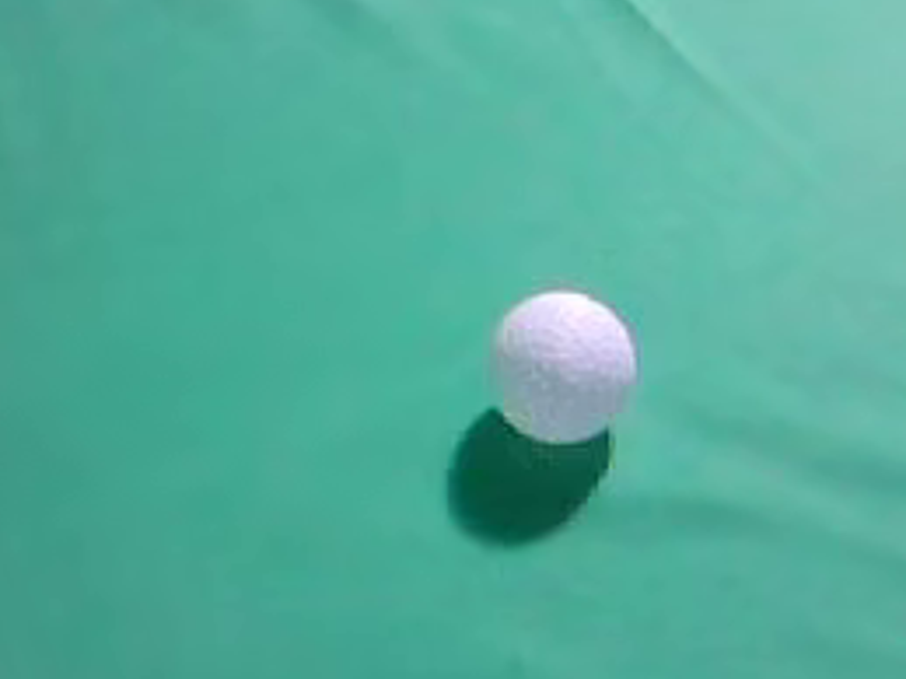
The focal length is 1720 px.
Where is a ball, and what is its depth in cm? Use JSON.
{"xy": [568, 365], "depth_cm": 43.9}
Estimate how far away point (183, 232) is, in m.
0.54
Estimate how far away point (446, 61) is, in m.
0.59
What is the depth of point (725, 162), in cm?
53.8
